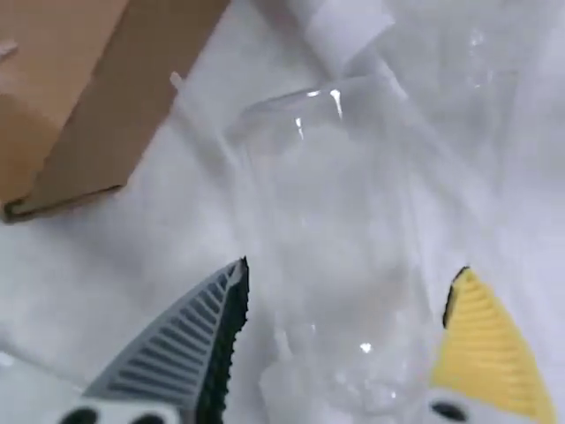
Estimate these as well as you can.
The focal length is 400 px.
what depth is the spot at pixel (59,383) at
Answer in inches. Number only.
6.6
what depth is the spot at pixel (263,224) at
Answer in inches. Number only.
5.7
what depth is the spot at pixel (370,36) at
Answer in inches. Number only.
4.9
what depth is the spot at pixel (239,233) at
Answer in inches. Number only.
5.7
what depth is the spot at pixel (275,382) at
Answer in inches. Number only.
6.1
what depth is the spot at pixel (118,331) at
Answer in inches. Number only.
6.2
